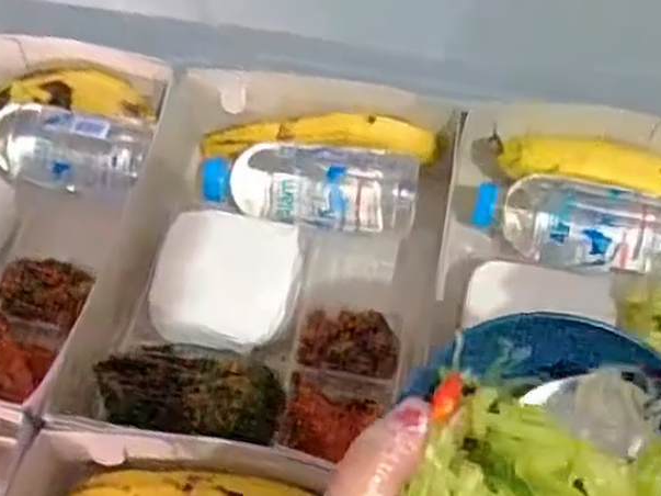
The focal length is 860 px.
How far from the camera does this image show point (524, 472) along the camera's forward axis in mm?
316

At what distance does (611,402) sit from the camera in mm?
329

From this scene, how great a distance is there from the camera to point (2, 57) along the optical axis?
65.0 centimetres

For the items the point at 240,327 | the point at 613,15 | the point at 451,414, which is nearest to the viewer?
the point at 451,414

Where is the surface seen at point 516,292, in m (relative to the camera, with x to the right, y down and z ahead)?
(0.121, 0.029, 0.560)

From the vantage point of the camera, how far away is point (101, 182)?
63.6cm

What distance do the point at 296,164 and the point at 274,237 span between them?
0.060 metres

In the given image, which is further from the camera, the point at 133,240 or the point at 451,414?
the point at 133,240

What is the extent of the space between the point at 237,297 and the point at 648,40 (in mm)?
464

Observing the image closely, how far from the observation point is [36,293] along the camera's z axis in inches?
22.56

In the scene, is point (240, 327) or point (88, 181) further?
point (88, 181)

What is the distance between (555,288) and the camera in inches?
22.08

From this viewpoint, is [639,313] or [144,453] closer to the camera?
[144,453]

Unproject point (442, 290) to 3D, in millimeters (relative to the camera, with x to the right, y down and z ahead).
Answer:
(77, 29, 594)

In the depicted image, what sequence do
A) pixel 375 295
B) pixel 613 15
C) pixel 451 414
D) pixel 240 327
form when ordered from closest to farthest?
pixel 451 414 < pixel 240 327 < pixel 375 295 < pixel 613 15

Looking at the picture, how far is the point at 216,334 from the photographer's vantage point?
0.542 meters

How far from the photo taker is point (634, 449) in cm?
31.5

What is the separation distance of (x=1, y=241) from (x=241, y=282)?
18.1 centimetres

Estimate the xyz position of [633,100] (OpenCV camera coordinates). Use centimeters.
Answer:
(27.9, -13.6, 79.4)

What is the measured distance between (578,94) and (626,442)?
0.555 m

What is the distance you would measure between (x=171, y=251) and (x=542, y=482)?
317 mm

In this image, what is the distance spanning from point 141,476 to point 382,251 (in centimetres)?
22.7

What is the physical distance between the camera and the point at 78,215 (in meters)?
0.624
